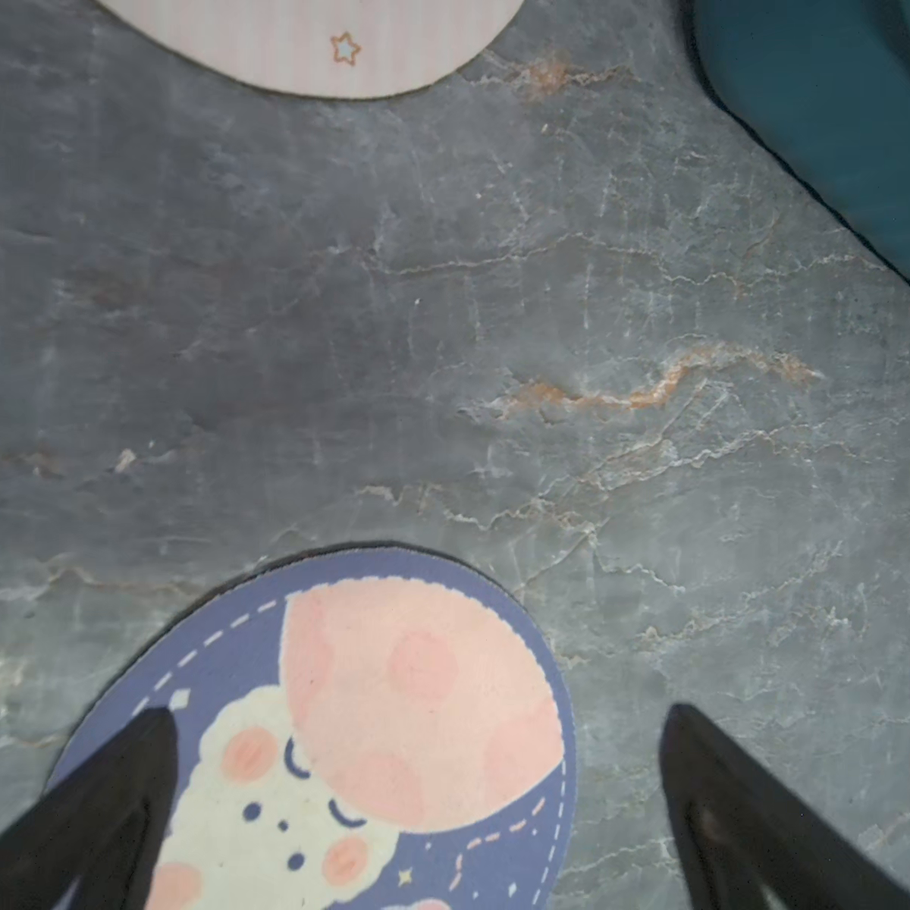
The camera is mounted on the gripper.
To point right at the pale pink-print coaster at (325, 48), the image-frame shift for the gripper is up.
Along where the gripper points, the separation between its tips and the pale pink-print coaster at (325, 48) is twelve centimetres.
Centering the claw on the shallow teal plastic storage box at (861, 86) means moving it fourteen centimetres right and eleven centimetres up.
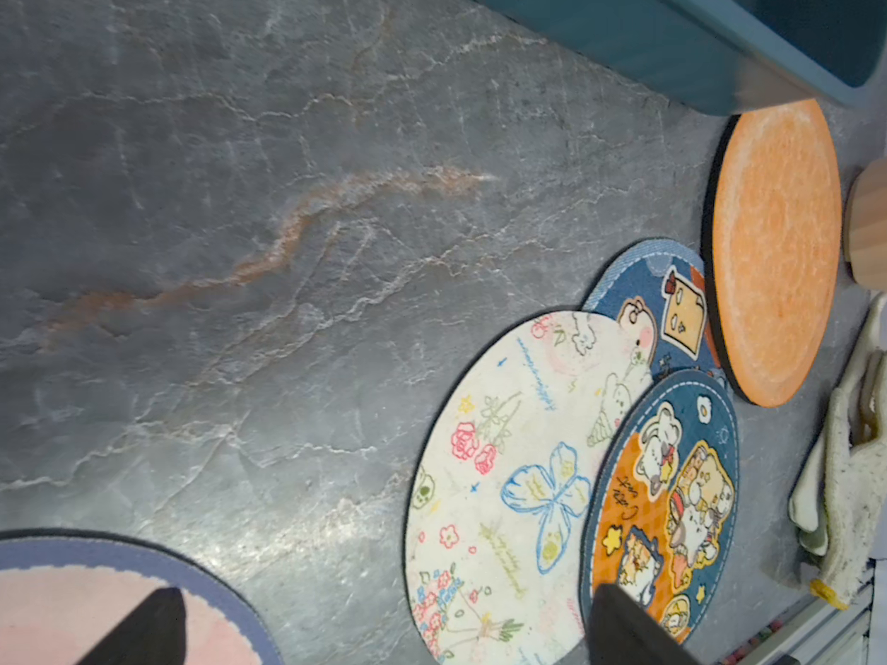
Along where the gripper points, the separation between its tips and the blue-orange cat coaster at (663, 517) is fifteen centimetres.
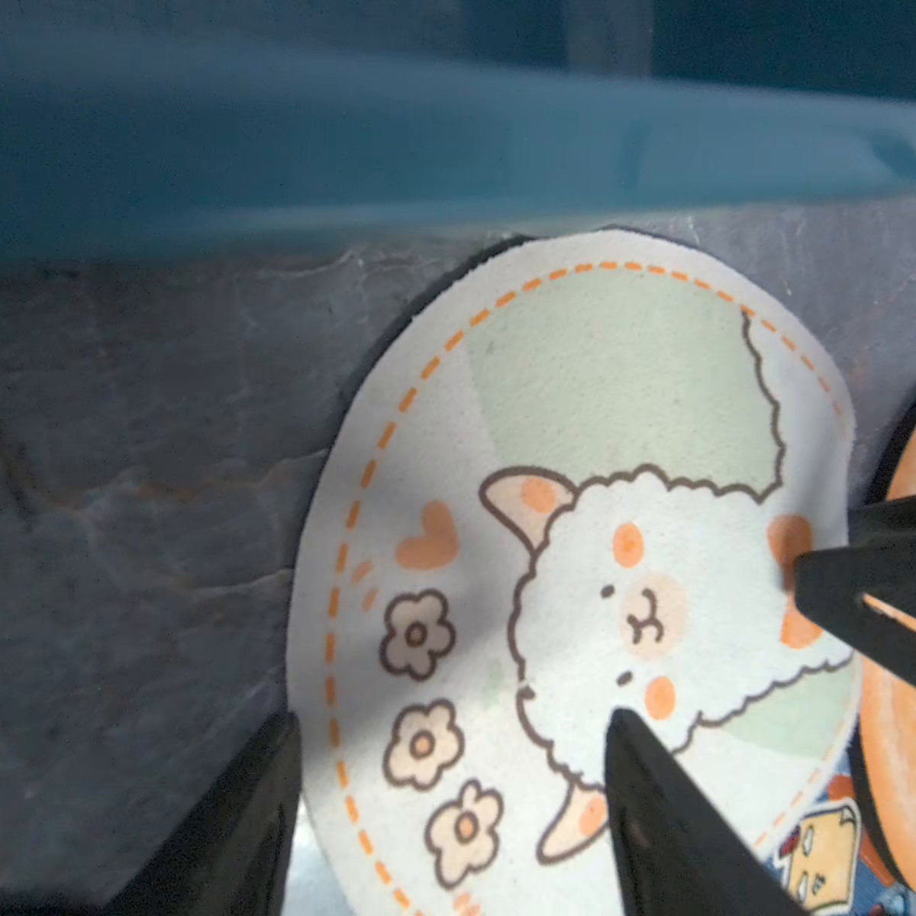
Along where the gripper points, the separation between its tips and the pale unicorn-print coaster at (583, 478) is four centimetres.
